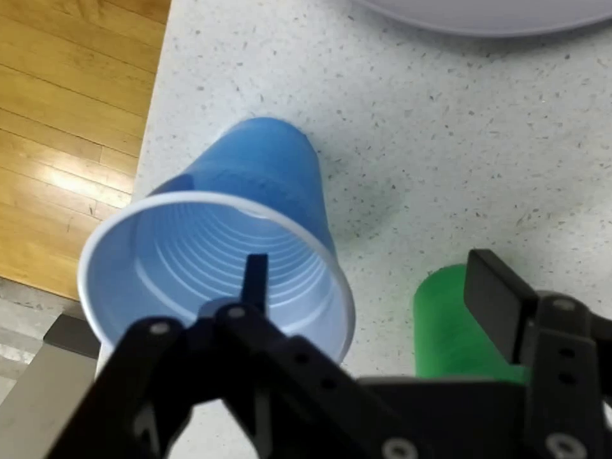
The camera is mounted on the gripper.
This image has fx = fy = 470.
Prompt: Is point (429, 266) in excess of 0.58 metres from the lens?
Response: No.

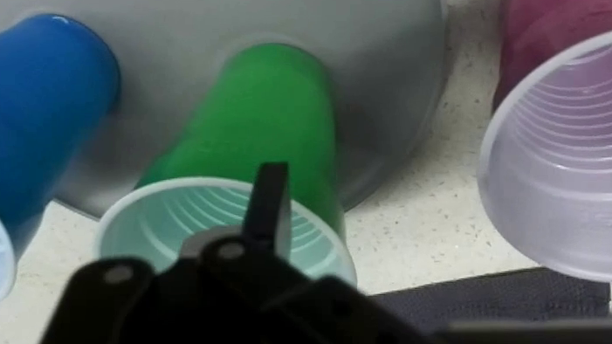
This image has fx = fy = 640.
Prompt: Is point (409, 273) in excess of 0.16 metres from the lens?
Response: Yes.

